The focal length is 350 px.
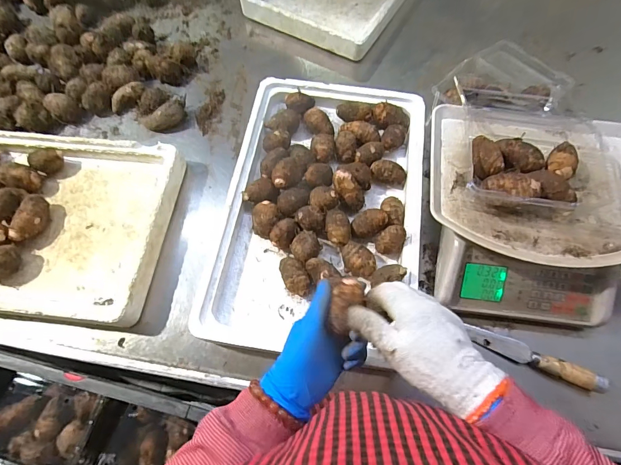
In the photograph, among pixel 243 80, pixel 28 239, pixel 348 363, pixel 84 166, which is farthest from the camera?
pixel 243 80

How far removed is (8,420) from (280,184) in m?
0.540

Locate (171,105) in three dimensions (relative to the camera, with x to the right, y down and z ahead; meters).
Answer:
(-0.254, -0.234, 0.661)

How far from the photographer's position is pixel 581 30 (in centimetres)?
81.1

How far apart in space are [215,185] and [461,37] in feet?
2.100

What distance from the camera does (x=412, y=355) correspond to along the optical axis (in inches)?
12.18

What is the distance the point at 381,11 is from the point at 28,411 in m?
0.968

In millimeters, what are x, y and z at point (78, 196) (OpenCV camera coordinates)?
(-392, -61, 614)

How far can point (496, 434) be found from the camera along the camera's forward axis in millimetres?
274

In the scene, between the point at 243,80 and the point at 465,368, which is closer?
the point at 465,368

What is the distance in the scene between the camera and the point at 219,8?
0.836 metres

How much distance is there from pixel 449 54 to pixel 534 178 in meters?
0.450

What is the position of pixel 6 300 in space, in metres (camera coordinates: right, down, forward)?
(-0.432, 0.097, 0.520)

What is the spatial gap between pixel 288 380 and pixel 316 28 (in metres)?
0.687

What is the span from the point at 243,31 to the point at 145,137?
34.1 centimetres

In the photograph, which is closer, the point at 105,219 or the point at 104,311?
the point at 104,311

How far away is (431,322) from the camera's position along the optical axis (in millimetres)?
318

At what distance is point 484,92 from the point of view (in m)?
0.635

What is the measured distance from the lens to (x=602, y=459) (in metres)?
0.264

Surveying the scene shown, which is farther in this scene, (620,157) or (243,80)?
(243,80)

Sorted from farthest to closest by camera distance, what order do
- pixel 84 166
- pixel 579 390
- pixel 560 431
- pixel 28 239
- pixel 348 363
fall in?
1. pixel 84 166
2. pixel 28 239
3. pixel 579 390
4. pixel 348 363
5. pixel 560 431

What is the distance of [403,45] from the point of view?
780 millimetres

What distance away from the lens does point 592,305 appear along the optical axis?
0.485 metres
